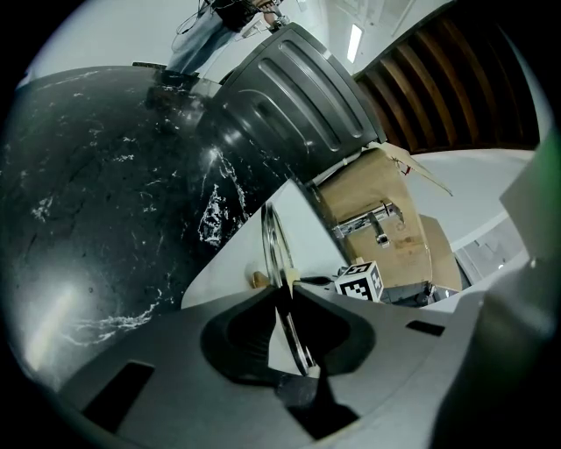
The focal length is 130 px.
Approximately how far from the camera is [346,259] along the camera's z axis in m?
0.374

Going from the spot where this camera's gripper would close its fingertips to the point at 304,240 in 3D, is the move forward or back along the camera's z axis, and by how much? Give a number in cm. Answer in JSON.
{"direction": "forward", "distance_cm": 26.9}

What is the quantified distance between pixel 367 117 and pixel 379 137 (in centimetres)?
8.4

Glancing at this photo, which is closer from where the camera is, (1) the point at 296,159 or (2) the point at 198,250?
(2) the point at 198,250

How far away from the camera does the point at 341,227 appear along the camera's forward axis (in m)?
0.379

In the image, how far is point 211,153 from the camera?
4.71 inches

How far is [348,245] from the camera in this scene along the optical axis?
42.9cm

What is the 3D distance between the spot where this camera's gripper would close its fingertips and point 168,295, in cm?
9.0

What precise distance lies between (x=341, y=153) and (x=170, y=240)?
1.782ft

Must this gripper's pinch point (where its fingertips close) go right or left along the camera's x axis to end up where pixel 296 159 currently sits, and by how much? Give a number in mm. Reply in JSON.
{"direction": "right", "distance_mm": 39}

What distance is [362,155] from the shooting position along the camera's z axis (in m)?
0.469

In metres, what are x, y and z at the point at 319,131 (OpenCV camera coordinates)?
(0.138, -0.319, 0.403)

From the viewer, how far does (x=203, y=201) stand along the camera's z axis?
9.5cm

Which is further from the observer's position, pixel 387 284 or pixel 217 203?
pixel 387 284

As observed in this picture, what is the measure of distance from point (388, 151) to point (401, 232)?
0.950 ft

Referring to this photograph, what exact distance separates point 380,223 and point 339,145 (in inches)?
12.11

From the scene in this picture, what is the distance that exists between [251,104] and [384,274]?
0.774 metres

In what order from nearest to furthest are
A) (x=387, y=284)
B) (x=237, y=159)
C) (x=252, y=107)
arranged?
(x=237, y=159)
(x=252, y=107)
(x=387, y=284)

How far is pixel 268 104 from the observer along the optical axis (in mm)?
370

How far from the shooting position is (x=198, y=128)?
0.117m

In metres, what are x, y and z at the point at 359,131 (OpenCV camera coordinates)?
(0.277, -0.319, 0.366)

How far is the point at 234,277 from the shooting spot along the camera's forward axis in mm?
183

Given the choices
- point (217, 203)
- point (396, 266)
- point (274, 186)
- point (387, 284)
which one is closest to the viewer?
point (217, 203)

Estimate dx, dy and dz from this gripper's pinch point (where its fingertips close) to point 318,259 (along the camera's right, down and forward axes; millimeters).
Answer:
(111, 60, 285)

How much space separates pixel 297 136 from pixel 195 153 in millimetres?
434

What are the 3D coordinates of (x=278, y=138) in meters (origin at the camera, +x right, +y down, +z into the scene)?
(-0.005, -0.223, 0.319)

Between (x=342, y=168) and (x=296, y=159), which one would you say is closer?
(x=296, y=159)
